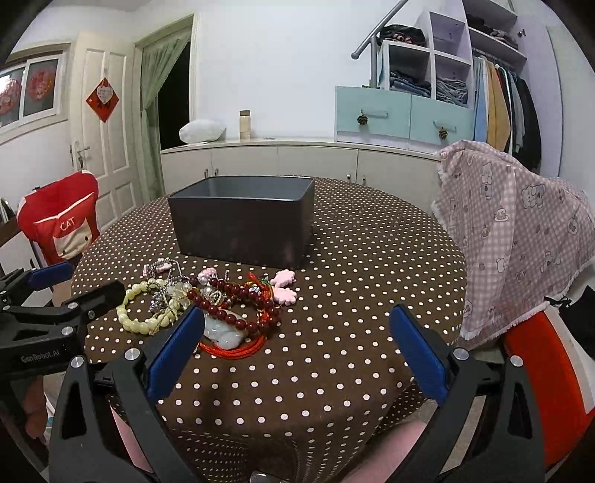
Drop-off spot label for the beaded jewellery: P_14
Prompt: Distance of the dark box at pixel <242, 227> relative to the polka-dot table at pixel <353, 297> (centimeters)?
Response: about 11.5 cm

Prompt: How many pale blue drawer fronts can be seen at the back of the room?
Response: Two

Prompt: How far away from the viewer does the polka-dot table at pixel <353, 297> sit (centimeters)?
Response: about 18.3 cm

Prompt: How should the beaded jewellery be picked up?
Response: Gently, one strand at a time, without tugging tangles.

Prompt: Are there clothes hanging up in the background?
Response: Yes, several garments hang on the right side of the room.

Prompt: Estimate the distance from the camera to the dark box at pixel <242, 227>. Give it in centimeters.
Response: about 20.4 cm

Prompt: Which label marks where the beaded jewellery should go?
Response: P_14

